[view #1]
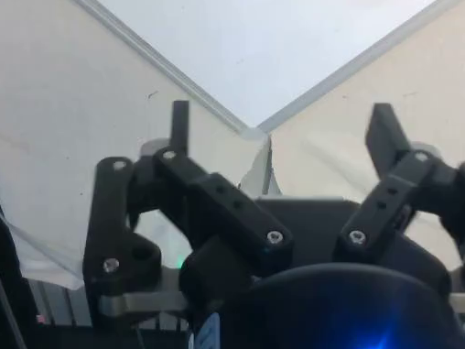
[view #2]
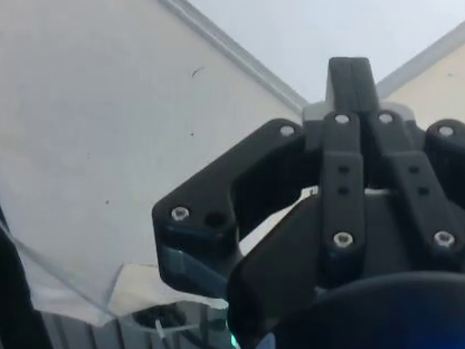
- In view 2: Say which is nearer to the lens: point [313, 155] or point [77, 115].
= point [313, 155]
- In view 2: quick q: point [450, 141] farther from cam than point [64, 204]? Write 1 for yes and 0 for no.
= 0
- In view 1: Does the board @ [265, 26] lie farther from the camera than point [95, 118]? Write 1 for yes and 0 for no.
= 0
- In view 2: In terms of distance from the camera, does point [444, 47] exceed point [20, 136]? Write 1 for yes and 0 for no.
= 0
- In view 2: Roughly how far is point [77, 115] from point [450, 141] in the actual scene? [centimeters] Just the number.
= 53
